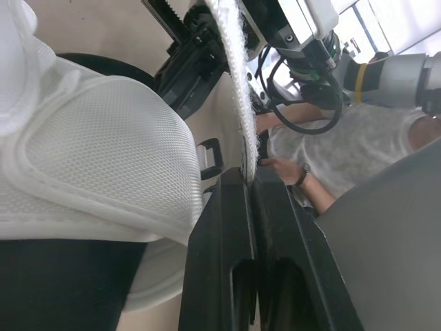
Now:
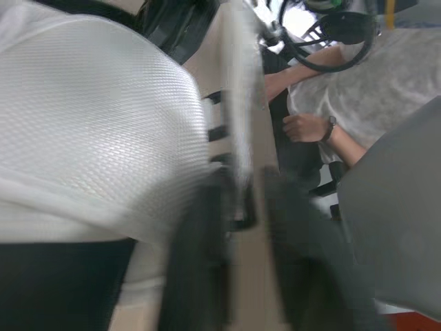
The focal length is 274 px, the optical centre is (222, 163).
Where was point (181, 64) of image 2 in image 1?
[184, 119]
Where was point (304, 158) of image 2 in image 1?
hidden
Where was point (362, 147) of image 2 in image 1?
[332, 196]
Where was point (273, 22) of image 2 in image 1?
[262, 92]
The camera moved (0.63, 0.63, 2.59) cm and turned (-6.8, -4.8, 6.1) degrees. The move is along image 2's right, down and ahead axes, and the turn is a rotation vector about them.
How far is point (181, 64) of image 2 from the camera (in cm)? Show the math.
Match in image 1: (184, 119)
Lens distortion: small
Corrected for the turn = (184, 119) rotated by (6.8, 4.8, -6.1) degrees = (200, 89)
Disparity in y = 89 - 64 = 25 px
Pixels from centre = 89 - 163 = -74 px
Depth = (focal length * move down - pixels from centre * move ahead) / disparity = (274 * 0.63 - (-74) * 2.59) / 25 = (172.62 - (-191.66)) / 25 = 364.28 / 25 = 14.6 cm
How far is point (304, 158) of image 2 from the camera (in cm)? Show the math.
Match in image 1: hidden, so can't triangulate
Depth by eye: about 84.1 cm
